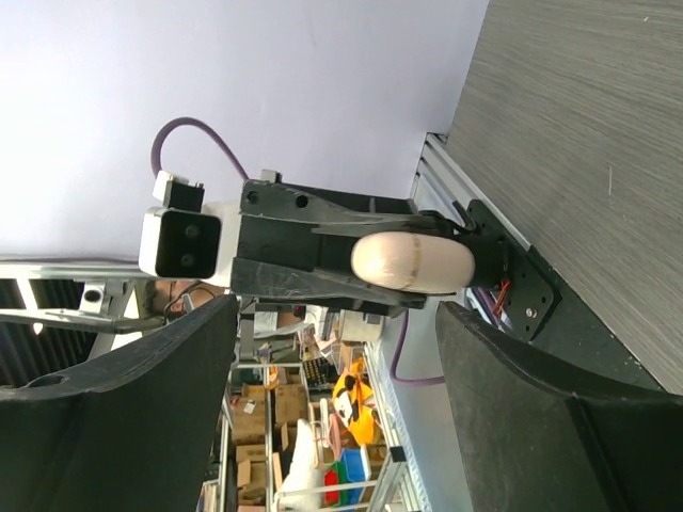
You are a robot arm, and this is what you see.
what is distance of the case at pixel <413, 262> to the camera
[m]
Its depth is about 0.155 m.
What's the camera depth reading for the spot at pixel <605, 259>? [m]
Somewhere near 0.351 m.
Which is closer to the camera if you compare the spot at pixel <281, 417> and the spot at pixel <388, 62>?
The spot at pixel <388, 62> is closest.
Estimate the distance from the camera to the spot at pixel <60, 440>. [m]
Its depth is about 0.056 m.
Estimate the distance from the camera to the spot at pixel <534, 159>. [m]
0.444 m, roughly.
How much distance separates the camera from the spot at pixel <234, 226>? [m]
0.265 m or so.
